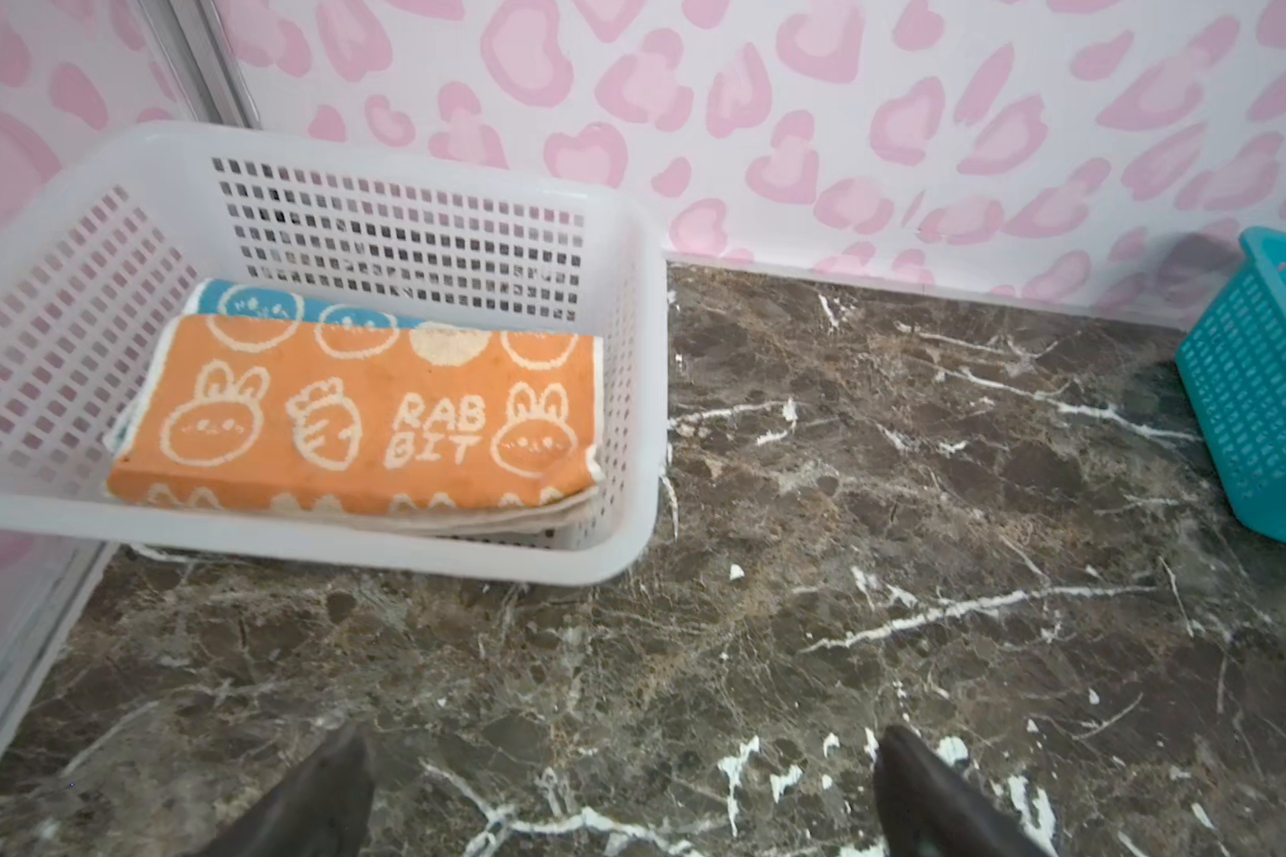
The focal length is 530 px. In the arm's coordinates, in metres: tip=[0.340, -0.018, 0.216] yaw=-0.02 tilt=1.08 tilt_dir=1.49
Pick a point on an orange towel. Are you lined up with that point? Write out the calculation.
Orange towel: pixel (288, 417)
Where the gripper would land if lowered straight down: (557, 819)
Gap right in the picture ≈ -0.164 m
Gap up in the picture ≈ 0.177 m
Picture right, in the arm's axes = (cos(yaw), sin(yaw)) = (cos(-0.02), sin(-0.02)) = (1.000, -0.020)
Picture up, in the arm's axes = (-sin(yaw), cos(yaw)) = (0.020, 1.000)
Move = gap right · picture right + gap up · picture up = -0.164 · (1.000, -0.020) + 0.177 · (0.020, 1.000) = (-0.160, 0.180) m
Goal = tip + move = (0.340, -0.018) + (-0.160, 0.180) = (0.180, 0.162) m
Distance to move = √((-0.160)² + 0.180²) = 0.241 m
Lined up (within 0.02 m)? 0.241 ≥ 0.02, so no
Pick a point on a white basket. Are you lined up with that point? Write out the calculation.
White basket: pixel (16, 358)
Where the gripper would land if lowered straight down: (557, 819)
Gap right in the picture ≈ -0.293 m
Gap up in the picture ≈ 0.185 m
Picture right, in the arm's axes = (cos(yaw), sin(yaw)) = (cos(-0.02), sin(-0.02)) = (1.000, -0.020)
Picture up, in the arm's axes = (-sin(yaw), cos(yaw)) = (0.020, 1.000)
Move = gap right · picture right + gap up · picture up = -0.293 · (1.000, -0.020) + 0.185 · (0.020, 1.000) = (-0.289, 0.191) m
Goal = tip + move = (0.340, -0.018) + (-0.289, 0.191) = (0.051, 0.173) m
Distance to move = √((-0.289)² + 0.191²) = 0.346 m
Lined up (within 0.02 m)? 0.346 ≥ 0.02, so no
